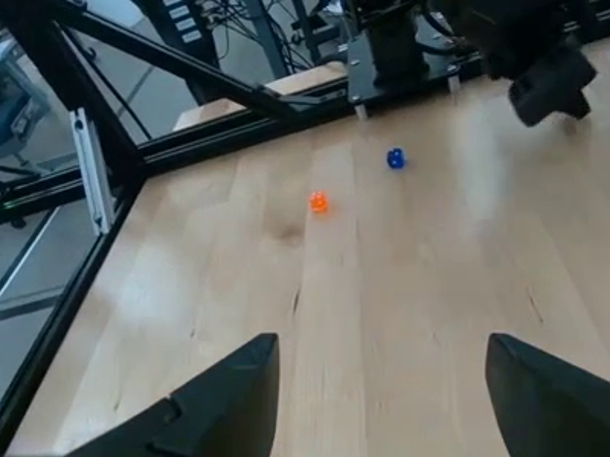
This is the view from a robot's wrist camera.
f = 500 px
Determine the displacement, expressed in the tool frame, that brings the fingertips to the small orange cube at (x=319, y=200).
It's 3.3 centimetres left, 4.4 centimetres down and 35.4 centimetres forward.

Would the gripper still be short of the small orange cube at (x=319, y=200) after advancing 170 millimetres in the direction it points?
Yes.

